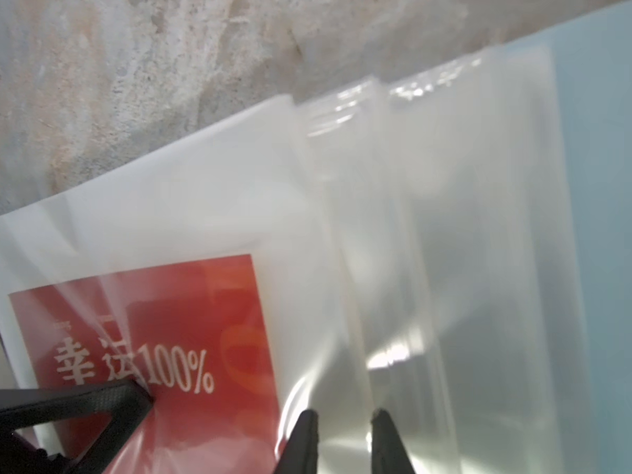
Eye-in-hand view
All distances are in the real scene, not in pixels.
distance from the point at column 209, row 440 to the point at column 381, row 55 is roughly 5.4 inches
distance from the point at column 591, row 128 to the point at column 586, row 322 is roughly 1.6 inches
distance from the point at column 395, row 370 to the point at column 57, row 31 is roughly 7.3 inches
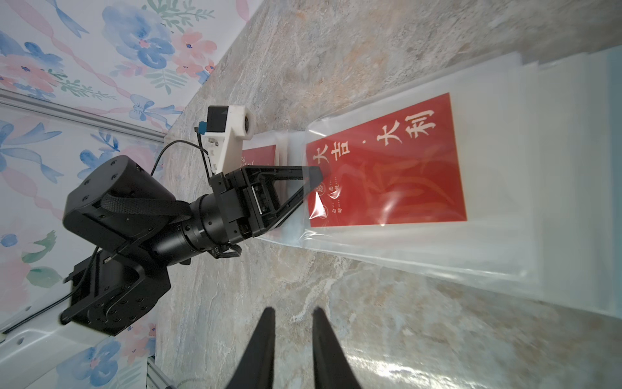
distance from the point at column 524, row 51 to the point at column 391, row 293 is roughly 8.2 inches
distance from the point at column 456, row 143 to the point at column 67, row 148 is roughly 39.3 inches
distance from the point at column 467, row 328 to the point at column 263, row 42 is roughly 18.8 inches
